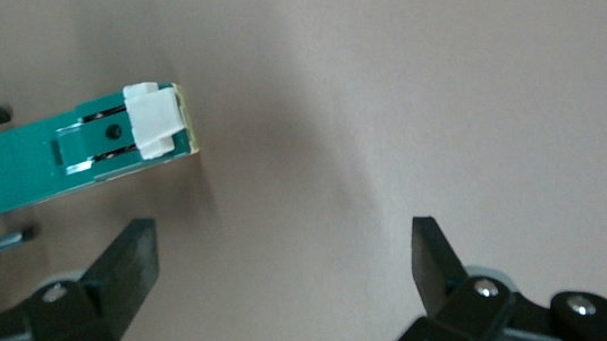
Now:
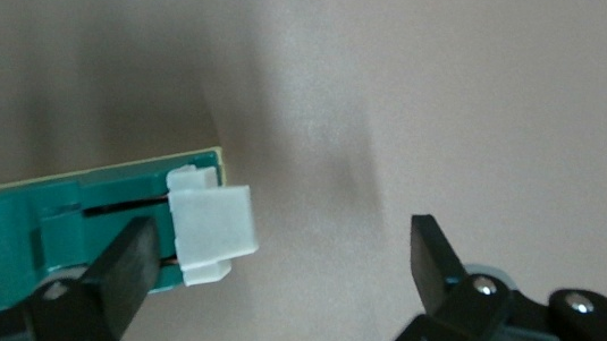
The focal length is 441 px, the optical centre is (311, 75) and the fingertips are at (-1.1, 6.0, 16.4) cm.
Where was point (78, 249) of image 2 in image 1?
[82, 151]
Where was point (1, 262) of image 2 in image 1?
[35, 166]
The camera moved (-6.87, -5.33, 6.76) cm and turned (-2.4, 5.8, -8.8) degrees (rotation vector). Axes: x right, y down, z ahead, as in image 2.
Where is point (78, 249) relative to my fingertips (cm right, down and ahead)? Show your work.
In image 1: (82, 151)
Lens distortion: small
Without the rotation = (82, 151) rotated by (2.4, -5.8, 8.8) degrees = (15, 95)
Disparity in y = 95 − 249 = -154 px
Pixels from centre = 95 − 75 = 20 px
Depth = (focal length × move down − pixels from centre × move ahead) ÷ disparity = (441 × (-5.33) − 20 × 6.76) ÷ (-154) = (-2350.53 − 135.2) ÷ (-154) = -2485.73 ÷ (-154) = 16.1 cm
Right of the camera ≈ -8.6 cm
Down from the camera ≈ 6.5 cm
From the fingertips = (right, down, depth) − fingertips = (-8.6, 6.5, 16.1) − (-1.1, 6.0, 16.4) = (-7.5, 0.5, -0.3) cm
Between the fingers? no
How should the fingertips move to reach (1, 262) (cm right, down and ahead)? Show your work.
In image 1: (35, 166)
Lens distortion: small
Without the rotation = (35, 166) rotated by (2.4, -5.8, 8.8) degrees = (-40, 103)
Disparity in y = 103 − 262 = -159 px
Pixels from centre = 103 − 75 = 28 px
Depth = (focal length × move down − pixels from centre × move ahead) ÷ disparity = (441 × (-5.33) − 28 × 6.76) ÷ (-159) = (-2350.53 − 189.28) ÷ (-159) = -2539.81 ÷ (-159) = 16.0 cm
Right of the camera ≈ -11.4 cm
Down from the camera ≈ 6.9 cm
From the fingertips = (right, down, depth) − fingertips = (-11.4, 6.9, 16.0) − (-1.1, 6.0, 16.4) = (-10.3, 0.9, -0.4) cm
Between the fingers? no
